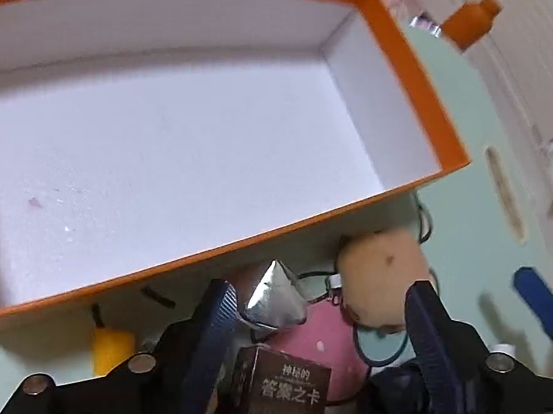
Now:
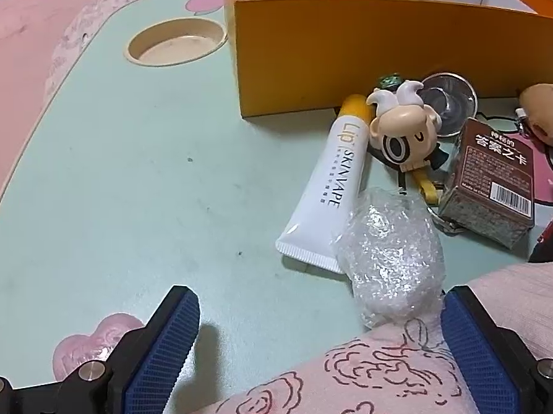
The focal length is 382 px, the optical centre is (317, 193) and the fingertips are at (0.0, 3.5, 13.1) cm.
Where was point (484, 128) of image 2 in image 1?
[275, 361]
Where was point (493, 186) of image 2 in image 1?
out of view
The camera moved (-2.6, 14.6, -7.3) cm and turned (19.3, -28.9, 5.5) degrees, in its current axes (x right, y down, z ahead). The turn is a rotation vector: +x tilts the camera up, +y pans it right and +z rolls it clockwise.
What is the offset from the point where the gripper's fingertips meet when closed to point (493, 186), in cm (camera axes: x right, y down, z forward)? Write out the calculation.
In image 1: out of view, so can't triangulate
Estimated depth ≈ 15.0 cm
Right of the camera ≈ 7.4 cm
Down from the camera ≈ -0.3 cm
Offset = (right, down, depth) − fingertips = (7.4, -0.3, 15.0) − (0.0, 3.5, 13.1) = (7.4, -3.8, 1.9) cm
Would closing now pinch that exact spot? no
